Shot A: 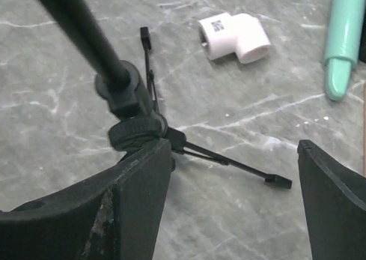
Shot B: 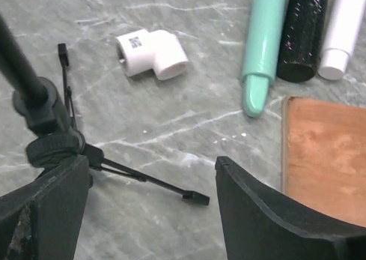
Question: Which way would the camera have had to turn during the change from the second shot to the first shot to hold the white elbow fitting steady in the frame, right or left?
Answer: Right.

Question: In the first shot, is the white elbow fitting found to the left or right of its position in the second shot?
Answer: Right.

